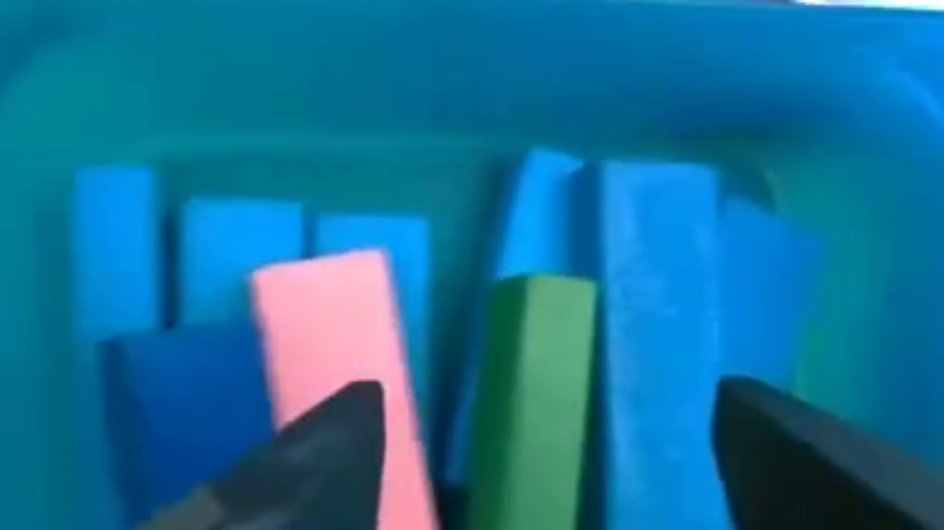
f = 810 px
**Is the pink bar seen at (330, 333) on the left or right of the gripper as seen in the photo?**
left

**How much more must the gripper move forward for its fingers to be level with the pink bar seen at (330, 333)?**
about 4.0 centimetres

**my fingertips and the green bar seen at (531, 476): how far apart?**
about 4.0 centimetres

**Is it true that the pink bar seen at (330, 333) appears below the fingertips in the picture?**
no

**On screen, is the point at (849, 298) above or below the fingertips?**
above

